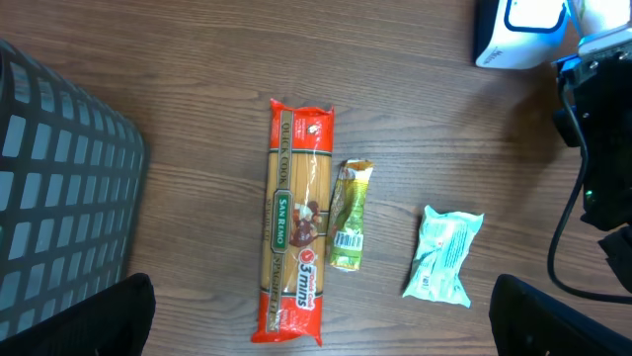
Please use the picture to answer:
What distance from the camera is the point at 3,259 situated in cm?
22.4

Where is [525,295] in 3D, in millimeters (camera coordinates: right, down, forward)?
(53, 29, 81)

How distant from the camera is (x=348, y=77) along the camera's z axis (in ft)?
1.480

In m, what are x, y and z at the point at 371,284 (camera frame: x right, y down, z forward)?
(0.073, 0.144, 0.439)

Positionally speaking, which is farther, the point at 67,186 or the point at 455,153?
the point at 455,153

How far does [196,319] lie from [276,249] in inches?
6.07

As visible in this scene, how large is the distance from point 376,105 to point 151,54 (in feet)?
1.063

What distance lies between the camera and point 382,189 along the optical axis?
445 mm

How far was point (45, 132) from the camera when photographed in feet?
0.788

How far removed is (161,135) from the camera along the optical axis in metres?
0.442

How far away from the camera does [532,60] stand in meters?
0.428

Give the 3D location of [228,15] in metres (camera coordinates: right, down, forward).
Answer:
(-0.127, -0.232, 0.452)

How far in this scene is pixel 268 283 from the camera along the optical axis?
406mm

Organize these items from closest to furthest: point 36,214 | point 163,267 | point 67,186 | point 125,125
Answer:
point 36,214 < point 67,186 < point 125,125 < point 163,267

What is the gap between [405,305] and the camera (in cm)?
43.9

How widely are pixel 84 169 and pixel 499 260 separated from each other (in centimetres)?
50.8

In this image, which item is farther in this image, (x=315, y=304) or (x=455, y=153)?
(x=455, y=153)

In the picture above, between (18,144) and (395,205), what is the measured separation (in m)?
0.391

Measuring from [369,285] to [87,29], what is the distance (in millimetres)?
533

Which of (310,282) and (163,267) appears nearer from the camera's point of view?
(310,282)

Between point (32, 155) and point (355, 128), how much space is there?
13.49 inches

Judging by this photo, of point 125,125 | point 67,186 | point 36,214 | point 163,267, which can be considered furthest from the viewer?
point 163,267

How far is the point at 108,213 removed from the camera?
35.5 centimetres
